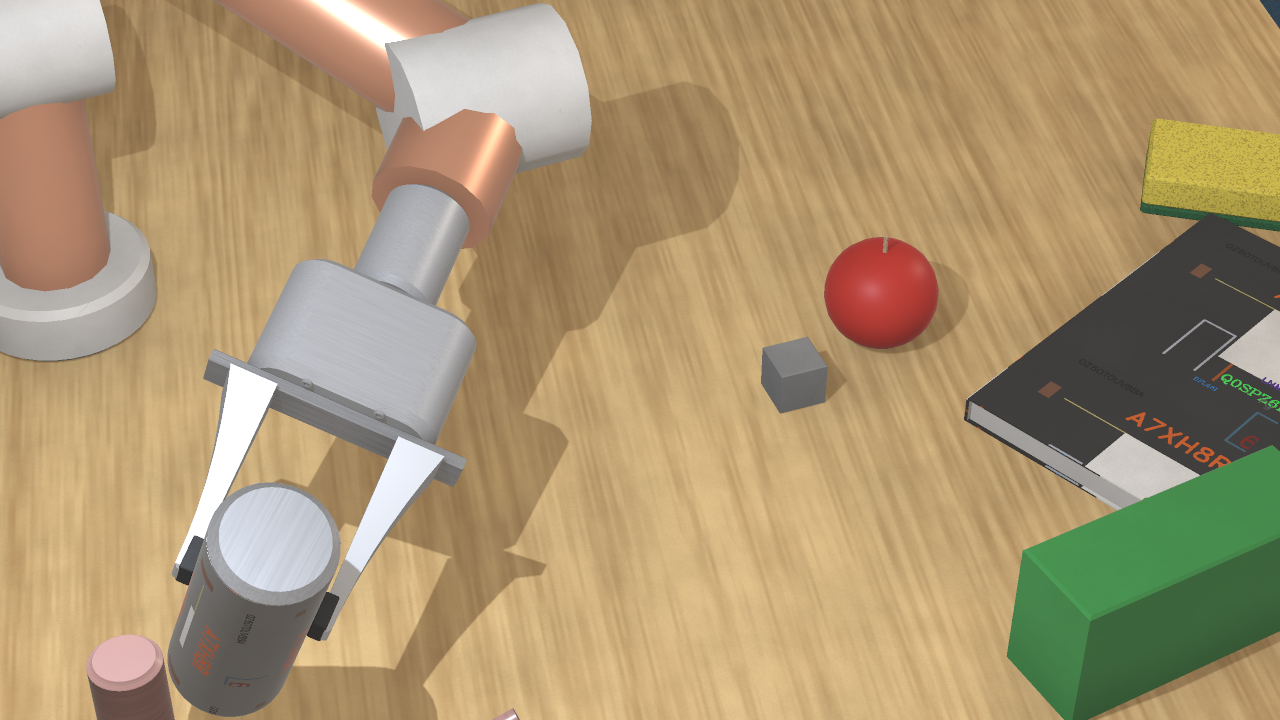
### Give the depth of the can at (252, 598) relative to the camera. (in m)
0.93

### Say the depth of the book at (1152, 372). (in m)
1.26

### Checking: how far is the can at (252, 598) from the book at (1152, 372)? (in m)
0.54

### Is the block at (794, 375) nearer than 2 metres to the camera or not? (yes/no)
Yes.

